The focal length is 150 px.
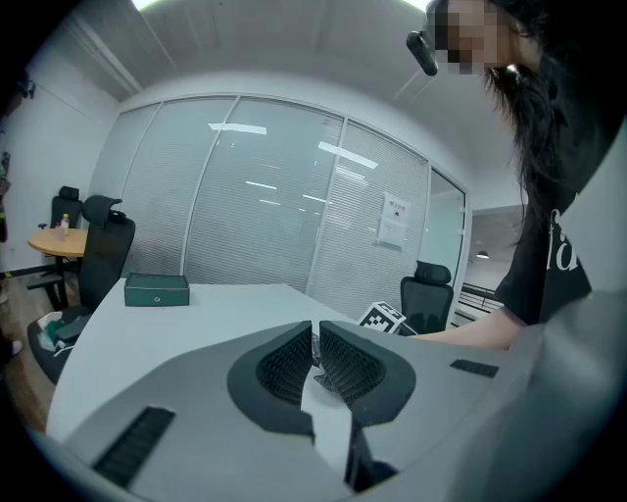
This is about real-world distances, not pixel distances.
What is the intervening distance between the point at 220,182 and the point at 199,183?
185mm

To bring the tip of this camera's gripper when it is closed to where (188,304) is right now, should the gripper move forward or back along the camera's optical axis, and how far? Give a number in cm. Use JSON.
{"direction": "forward", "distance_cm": 32.4}

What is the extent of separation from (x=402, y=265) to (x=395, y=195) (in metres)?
0.669

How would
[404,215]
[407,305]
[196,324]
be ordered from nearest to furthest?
1. [196,324]
2. [407,305]
3. [404,215]

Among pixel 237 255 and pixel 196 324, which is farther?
pixel 237 255

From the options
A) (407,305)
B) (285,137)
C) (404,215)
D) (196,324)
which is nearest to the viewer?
(196,324)

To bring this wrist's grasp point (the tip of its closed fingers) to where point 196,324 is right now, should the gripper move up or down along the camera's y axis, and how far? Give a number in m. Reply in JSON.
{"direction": "down", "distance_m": 0.179}

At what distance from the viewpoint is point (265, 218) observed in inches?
41.84

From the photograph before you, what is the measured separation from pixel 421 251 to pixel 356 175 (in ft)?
3.295

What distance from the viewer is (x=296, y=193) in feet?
3.580

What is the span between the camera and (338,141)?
1119mm

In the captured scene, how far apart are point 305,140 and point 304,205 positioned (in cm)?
56.8

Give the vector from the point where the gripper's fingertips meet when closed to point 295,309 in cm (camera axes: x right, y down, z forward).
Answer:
(-10.2, 23.7, 57.4)

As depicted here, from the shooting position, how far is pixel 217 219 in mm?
988

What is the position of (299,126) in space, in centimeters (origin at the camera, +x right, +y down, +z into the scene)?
(-13.1, -104.8, 104.5)

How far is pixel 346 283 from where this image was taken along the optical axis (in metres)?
1.216

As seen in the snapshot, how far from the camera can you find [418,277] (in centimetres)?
97.3

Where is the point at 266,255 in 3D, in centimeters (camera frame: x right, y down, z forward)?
(-36.0, 4.4, 108.5)

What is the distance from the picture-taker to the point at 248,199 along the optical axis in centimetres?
102.5

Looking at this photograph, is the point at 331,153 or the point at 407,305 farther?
the point at 331,153

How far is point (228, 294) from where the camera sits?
0.624 meters

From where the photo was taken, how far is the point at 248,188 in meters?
1.018

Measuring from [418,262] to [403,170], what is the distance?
93.1 cm

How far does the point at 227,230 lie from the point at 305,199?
0.637 m

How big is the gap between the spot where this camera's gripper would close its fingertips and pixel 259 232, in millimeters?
1057

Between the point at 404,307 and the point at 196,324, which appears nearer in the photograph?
the point at 196,324

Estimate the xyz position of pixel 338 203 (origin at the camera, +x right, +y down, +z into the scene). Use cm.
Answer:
(19.3, -37.4, 115.7)
